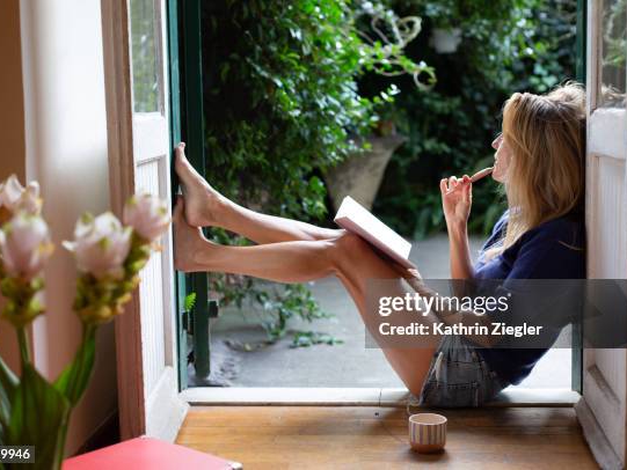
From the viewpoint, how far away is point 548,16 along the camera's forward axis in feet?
22.8

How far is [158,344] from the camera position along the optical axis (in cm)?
269

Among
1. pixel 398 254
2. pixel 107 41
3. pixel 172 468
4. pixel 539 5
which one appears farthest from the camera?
pixel 539 5

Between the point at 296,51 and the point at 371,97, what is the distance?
2.71m

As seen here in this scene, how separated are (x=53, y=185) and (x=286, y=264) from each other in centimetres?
81

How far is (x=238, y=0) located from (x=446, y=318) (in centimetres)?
177

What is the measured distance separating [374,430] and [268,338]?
216 centimetres

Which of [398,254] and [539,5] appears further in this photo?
[539,5]

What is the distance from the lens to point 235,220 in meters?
2.84

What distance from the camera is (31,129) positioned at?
204 centimetres

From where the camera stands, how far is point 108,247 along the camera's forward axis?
121cm

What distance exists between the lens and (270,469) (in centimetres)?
237

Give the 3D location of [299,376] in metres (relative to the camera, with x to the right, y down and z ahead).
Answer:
(-0.06, 0.63, 4.20)

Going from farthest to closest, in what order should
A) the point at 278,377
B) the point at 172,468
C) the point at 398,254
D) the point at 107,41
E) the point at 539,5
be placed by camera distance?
the point at 539,5
the point at 278,377
the point at 398,254
the point at 107,41
the point at 172,468

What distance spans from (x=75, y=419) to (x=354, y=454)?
71 centimetres

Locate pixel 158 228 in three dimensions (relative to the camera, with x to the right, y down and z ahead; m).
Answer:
(-0.21, -0.01, 1.31)

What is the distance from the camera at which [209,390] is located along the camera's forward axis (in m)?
3.01

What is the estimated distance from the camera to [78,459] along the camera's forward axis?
1.90 m

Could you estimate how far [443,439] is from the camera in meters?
2.47

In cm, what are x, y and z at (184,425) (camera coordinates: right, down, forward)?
(-37, 55, 272)

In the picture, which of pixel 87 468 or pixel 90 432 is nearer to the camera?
pixel 87 468

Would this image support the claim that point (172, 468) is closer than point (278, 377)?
Yes

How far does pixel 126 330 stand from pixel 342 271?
70 centimetres
